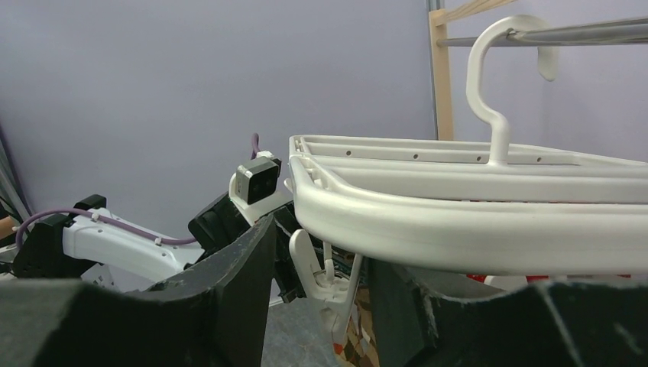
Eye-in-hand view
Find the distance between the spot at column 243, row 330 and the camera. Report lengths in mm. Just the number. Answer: 83
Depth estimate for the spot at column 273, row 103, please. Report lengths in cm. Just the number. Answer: 78.8
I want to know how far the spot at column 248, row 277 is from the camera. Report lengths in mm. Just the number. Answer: 89
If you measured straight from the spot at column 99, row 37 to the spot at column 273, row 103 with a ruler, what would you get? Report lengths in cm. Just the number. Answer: 37.9
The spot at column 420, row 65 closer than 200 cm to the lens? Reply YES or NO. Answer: YES.
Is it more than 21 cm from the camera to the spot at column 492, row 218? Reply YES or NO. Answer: NO.
